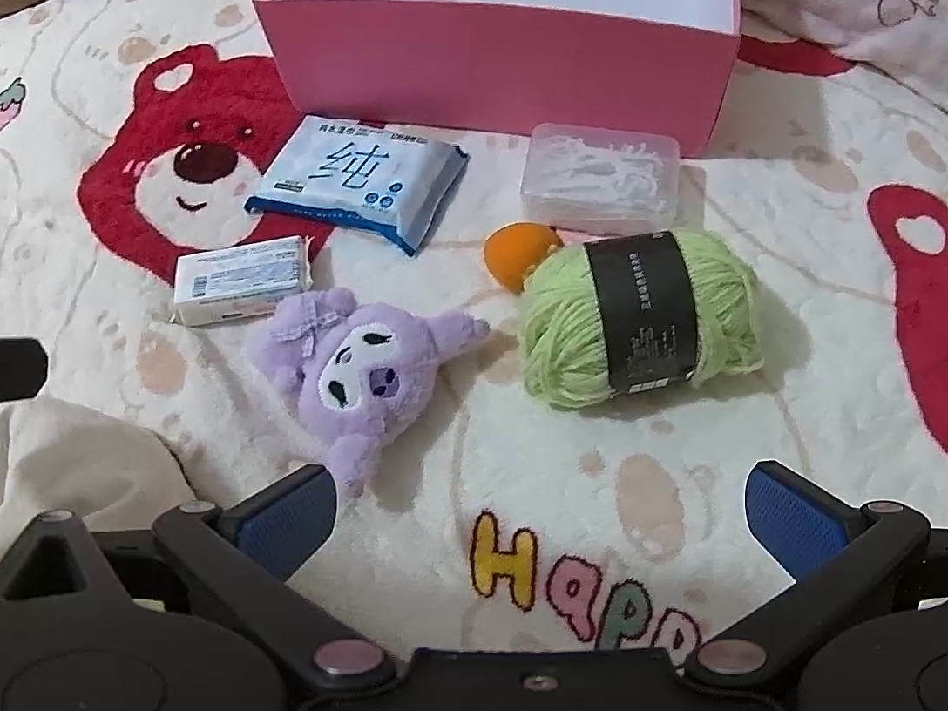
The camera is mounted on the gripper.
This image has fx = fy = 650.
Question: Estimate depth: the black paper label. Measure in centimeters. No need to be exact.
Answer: About 28 cm.

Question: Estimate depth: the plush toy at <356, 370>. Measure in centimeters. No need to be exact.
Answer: About 28 cm.

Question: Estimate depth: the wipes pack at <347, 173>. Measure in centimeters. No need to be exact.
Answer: About 37 cm.

